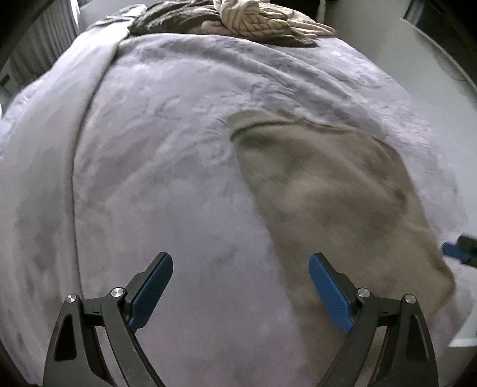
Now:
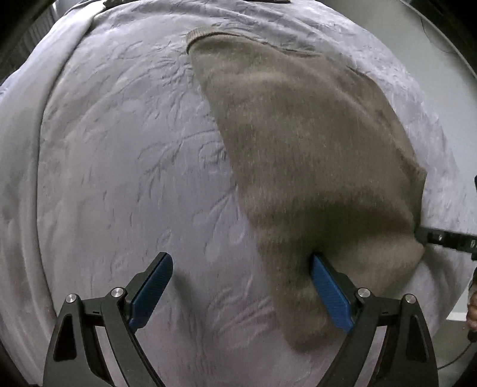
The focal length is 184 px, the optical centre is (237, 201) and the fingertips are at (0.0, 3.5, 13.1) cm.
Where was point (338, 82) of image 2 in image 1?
[366, 165]
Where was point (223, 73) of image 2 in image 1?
[271, 180]
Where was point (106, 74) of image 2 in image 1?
[144, 134]
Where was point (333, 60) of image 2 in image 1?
[363, 136]
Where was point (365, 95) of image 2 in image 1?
[388, 174]
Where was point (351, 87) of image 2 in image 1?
[377, 167]
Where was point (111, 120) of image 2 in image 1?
[158, 197]
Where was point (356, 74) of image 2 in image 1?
[383, 148]
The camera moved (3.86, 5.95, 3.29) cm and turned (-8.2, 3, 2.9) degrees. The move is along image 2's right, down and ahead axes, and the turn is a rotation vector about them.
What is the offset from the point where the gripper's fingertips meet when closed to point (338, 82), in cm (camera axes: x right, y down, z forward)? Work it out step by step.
Match in image 1: (366, 165)
Lens distortion: too large to triangulate
Depth ~ 15.3 cm
Right of the camera ~ 11.3 cm
Down from the camera ~ -13.4 cm
Offset = (right, down, depth) - fingertips = (11.3, -13.4, 15.3) - (0.0, 3.5, 13.1) = (11.3, -16.9, 2.2) cm
Would closing now pinch that exact spot? no
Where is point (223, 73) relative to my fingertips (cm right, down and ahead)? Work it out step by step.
Match in image 1: (271, 180)
Lens distortion: too large to triangulate
Depth ~ 13.9 cm
Right of the camera ~ -1.3 cm
Down from the camera ~ -11.8 cm
Offset = (right, down, depth) - fingertips = (-1.3, -11.8, 13.9) - (0.0, 3.5, 13.1) = (-1.3, -15.3, 0.8) cm
Would closing now pinch that exact spot? no
